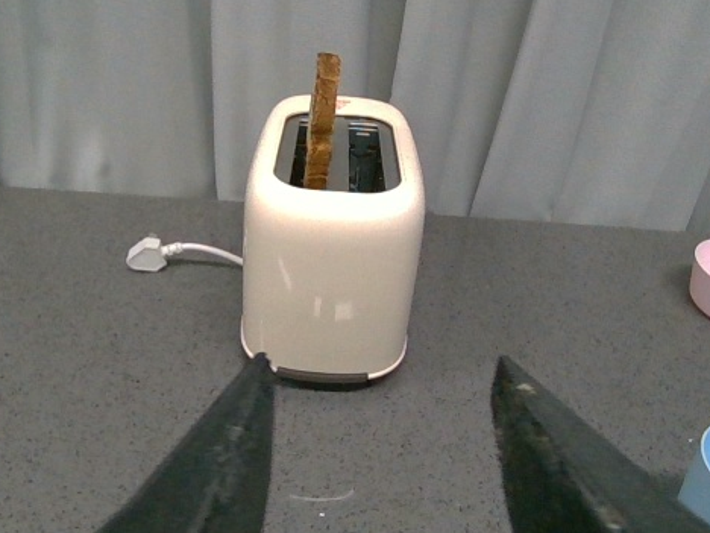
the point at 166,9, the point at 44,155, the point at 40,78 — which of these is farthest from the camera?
the point at 44,155

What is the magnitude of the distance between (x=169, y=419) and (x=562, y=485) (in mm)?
405

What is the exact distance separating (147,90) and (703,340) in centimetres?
61.5

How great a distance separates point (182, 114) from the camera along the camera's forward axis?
0.67 m

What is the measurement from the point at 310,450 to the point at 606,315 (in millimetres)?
331

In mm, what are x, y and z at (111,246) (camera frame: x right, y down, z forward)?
(-254, -21, 617)

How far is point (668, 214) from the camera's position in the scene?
2.425 ft

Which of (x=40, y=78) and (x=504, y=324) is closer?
(x=504, y=324)

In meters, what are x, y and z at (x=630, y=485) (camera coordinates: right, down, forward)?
(0.032, 0.025, 0.072)

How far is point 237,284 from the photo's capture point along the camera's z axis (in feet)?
1.91

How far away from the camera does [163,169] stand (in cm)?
70.9

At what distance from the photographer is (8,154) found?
70.0cm

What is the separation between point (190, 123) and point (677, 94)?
20.85 inches

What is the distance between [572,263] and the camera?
672 mm

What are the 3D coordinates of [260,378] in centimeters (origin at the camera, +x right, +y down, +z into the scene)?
(-1.4, 1.7, 9.0)

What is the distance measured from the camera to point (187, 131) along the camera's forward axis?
0.68 metres

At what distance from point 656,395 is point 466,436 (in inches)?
6.92

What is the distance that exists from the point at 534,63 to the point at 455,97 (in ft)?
0.28

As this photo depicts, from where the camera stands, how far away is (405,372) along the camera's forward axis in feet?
1.65

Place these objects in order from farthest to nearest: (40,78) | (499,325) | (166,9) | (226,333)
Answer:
1. (40,78)
2. (166,9)
3. (499,325)
4. (226,333)

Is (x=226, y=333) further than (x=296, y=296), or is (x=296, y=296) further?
(x=226, y=333)

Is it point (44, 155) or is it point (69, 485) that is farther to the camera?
point (44, 155)

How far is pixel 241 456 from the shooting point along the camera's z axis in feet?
0.24
